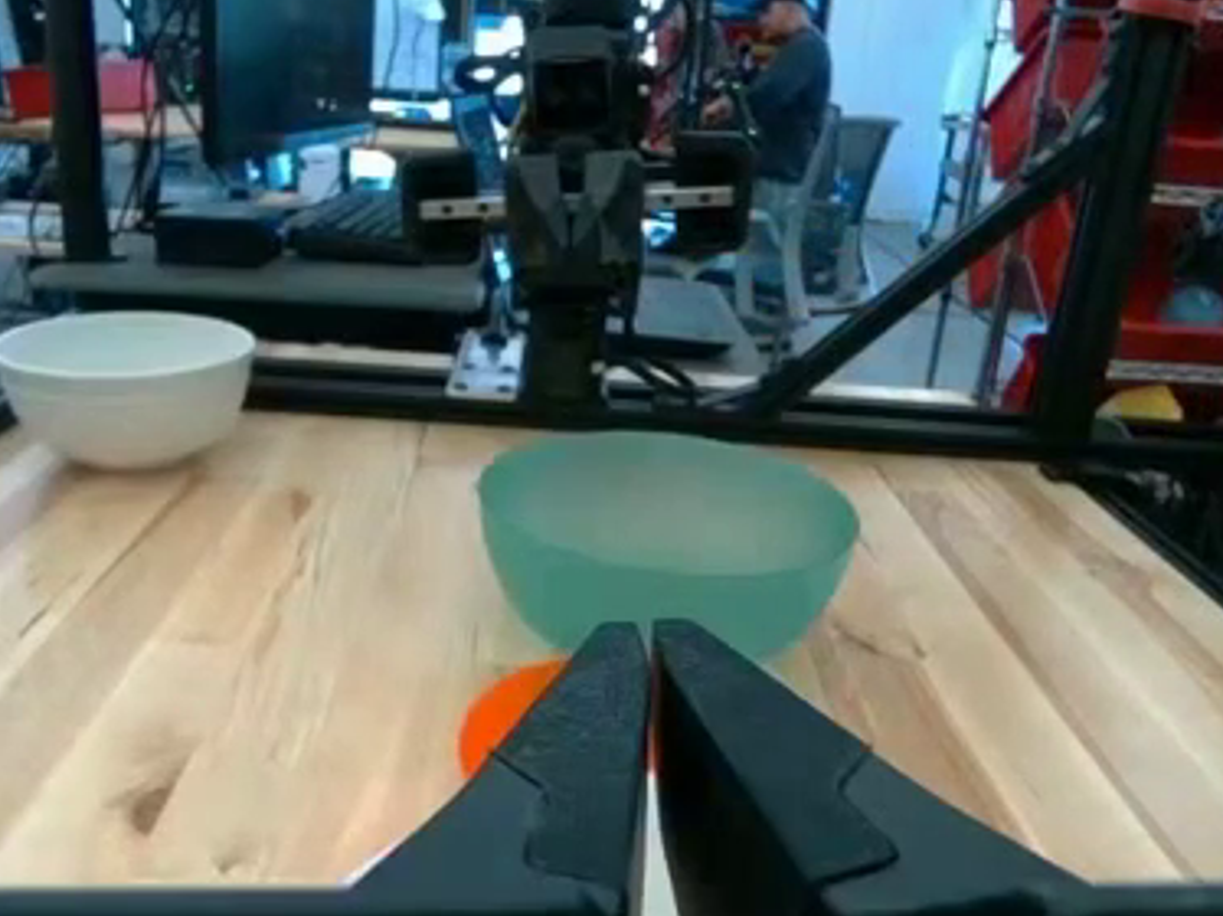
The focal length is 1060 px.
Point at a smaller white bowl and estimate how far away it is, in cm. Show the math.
Location: (122, 381)
Edges: (4, 389), (246, 389)
Span in pixels = 246 - 4 = 242 px
Physical span ≈ 13.2 cm
Distance = focal length * physical span / span in pixels = 1060 * 13.2 / 242 = 57.8 cm
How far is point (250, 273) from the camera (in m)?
1.135
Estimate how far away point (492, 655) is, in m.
0.473
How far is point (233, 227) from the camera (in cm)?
113.2
